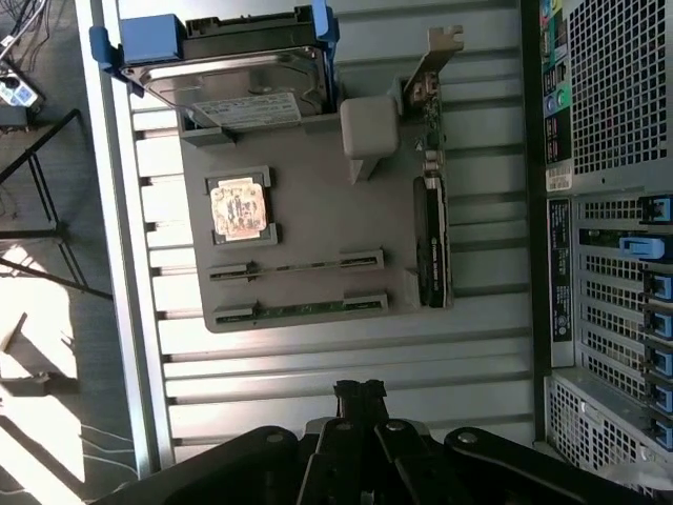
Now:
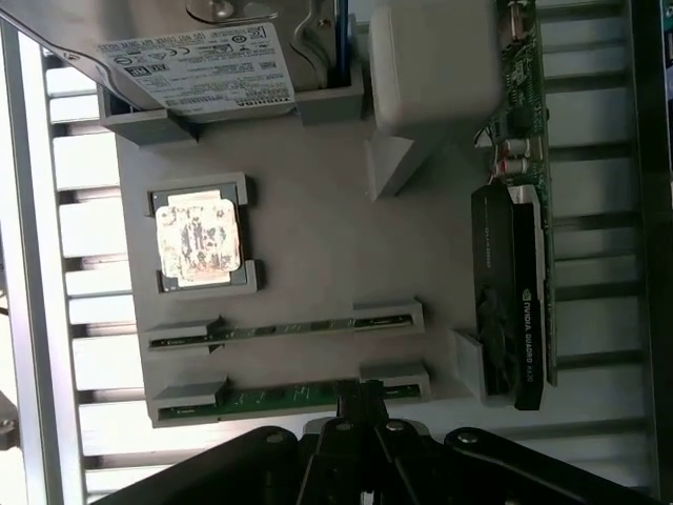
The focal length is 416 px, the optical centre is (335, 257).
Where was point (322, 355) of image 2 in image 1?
[319, 285]
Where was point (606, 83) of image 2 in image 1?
[510, 103]
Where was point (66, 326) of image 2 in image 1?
[148, 269]
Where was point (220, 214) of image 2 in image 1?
[252, 193]
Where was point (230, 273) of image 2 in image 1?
[260, 231]
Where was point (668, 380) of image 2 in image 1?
[541, 300]
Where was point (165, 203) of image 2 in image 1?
[216, 186]
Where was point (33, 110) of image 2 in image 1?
[121, 124]
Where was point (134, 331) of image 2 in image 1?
[194, 272]
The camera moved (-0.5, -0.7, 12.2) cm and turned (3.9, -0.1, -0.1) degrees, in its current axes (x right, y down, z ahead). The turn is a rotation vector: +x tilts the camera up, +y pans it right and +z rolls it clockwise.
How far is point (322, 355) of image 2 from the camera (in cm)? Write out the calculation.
Same point in image 1: (319, 285)
Lens distortion: small
Corrected for the turn = (319, 285) rotated by (-3.9, 0.1, 0.1) degrees = (320, 314)
Disparity in y = 314 - 355 = -41 px
Pixels from centre = 314 - 257 = 57 px
Depth = (focal length · move down - pixels from centre · move ahead) / disparity = (416 · (-0.7) - 57 · 12.2) / (-41) = (-291.2 - 695.4) / (-41) = -986.6 / (-41) = 24.1 cm
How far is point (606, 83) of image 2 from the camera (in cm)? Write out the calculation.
Same point in image 1: (510, 103)
Lens distortion: small
Corrected for the turn = (510, 103) rotated by (-3.9, 0.1, 0.1) degrees = (507, 135)
Disparity in x = 507 - 606 = -99 px
Pixels from centre = 507 - 335 = 172 px
Depth = (focal length · move right - pixels from centre · move ahead) / disparity = (416 · (-0.5) - 172 · 12.2) / (-99) = (-208 - 2098.4) / (-99) = -2306.4 / (-99) = 23.3 cm
